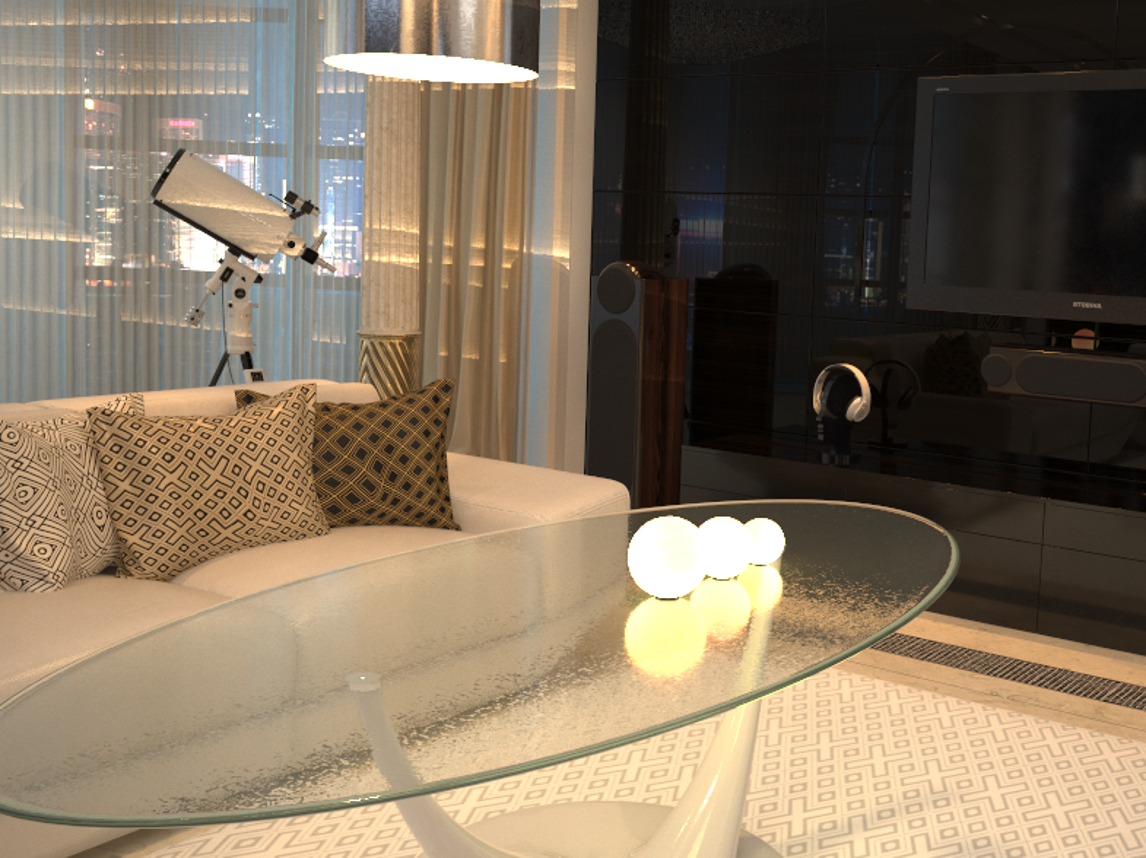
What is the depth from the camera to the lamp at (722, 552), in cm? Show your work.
Edges: (725, 516), (725, 579)
Actual size across the view ≈ 11.9 cm
Apparent size = 579 - 516 = 63 px
Focal length ≈ 1290 px
Distance = focal length × actual size / apparent size = 1290 × 11.9 / 63 = 243.7 cm
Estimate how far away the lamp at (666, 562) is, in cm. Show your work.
Edges: (665, 515), (665, 599)
Actual size across the view ≈ 14.7 cm
Apparent size = 599 - 515 = 84 px
Distance = focal length × actual size / apparent size = 1290 × 14.7 / 84 = 225.8 cm
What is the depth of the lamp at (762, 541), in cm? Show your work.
Edges: (763, 517), (763, 565)
Actual size across the view ≈ 9.5 cm
Apparent size = 565 - 517 = 48 px
Distance = focal length × actual size / apparent size = 1290 × 9.5 / 48 = 255.3 cm
